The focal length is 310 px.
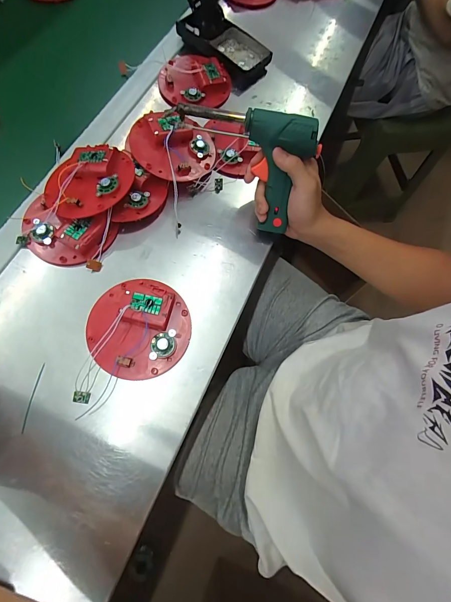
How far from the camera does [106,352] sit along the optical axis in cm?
36.7

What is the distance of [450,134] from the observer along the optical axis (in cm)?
101.1

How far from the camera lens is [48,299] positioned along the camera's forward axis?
1.266ft

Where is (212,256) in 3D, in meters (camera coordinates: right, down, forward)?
(-0.017, -0.063, 0.422)

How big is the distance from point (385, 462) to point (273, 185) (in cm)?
31.4

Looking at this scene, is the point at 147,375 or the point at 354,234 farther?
the point at 354,234

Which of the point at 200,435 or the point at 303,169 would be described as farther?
the point at 200,435

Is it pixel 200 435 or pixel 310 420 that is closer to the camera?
pixel 310 420

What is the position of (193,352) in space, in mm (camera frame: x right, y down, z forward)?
(-39, 62, 379)

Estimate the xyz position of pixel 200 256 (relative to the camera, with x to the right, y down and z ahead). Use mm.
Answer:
(-35, -62, 418)

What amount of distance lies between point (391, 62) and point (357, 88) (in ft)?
0.318

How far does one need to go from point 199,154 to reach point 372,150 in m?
0.793

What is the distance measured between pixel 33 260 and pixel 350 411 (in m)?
0.423

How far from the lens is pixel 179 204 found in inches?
16.62

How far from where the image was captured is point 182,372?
372 millimetres

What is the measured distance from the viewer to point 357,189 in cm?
111.6

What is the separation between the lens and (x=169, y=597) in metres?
0.869

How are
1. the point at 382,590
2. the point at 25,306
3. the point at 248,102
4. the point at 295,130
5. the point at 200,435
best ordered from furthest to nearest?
1. the point at 248,102
2. the point at 200,435
3. the point at 25,306
4. the point at 295,130
5. the point at 382,590

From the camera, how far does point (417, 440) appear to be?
0.721ft

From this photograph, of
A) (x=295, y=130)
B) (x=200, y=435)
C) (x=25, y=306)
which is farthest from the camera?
(x=200, y=435)

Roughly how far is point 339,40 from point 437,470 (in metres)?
0.744

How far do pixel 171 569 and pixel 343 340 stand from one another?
898mm

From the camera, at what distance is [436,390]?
234 millimetres
